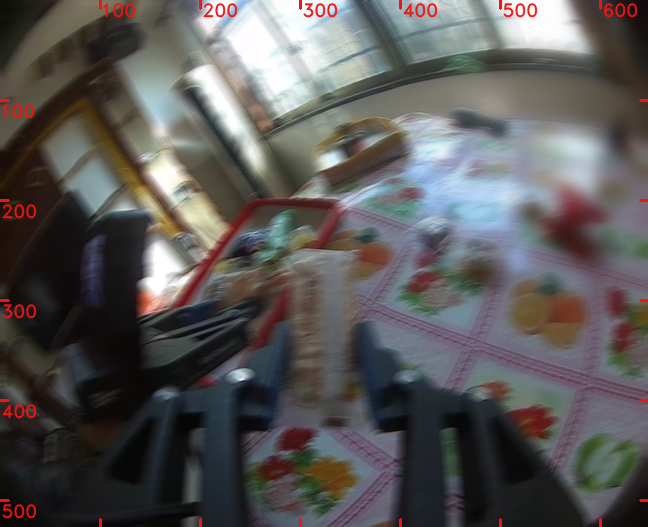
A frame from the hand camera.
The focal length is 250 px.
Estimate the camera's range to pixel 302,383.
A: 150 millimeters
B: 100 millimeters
B
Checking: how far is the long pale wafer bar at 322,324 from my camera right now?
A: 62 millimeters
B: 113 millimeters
B
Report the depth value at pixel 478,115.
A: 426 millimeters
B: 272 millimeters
A
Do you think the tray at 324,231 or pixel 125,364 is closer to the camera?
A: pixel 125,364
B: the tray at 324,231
A
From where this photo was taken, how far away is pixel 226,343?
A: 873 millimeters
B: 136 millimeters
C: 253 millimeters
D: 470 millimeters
B
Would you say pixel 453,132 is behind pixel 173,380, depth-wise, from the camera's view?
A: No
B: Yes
B
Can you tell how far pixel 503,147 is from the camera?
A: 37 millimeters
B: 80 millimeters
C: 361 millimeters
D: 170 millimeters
C
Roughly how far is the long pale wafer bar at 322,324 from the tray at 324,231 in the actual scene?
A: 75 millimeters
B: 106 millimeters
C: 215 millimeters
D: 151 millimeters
C
